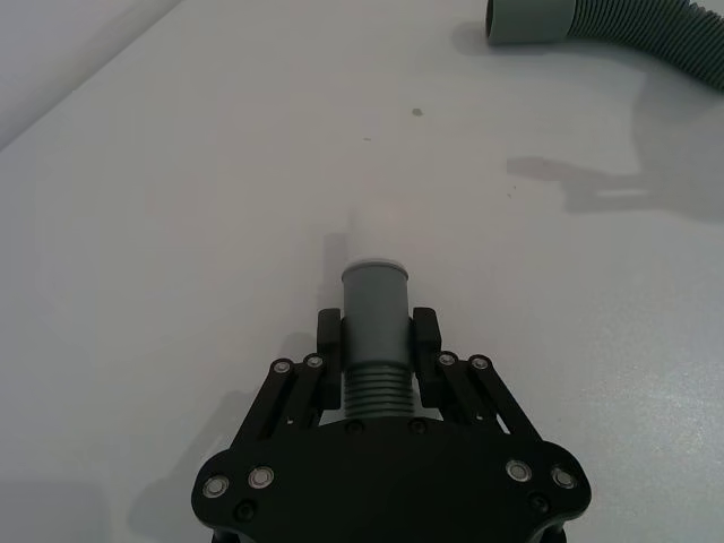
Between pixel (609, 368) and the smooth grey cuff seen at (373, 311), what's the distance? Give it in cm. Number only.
9.1
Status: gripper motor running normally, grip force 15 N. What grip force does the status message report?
The status message reports a grip force of 15 N.
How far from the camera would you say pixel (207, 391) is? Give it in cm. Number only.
14.9
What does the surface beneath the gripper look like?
It is a plain, pale surface with a few small marks on it.
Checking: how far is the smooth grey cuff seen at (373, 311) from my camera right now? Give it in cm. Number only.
15.3
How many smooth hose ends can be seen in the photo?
Two smooth hose ends can be seen.
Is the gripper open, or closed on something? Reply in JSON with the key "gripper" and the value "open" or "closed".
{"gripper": "closed"}
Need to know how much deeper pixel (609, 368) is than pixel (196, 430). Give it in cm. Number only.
2.2
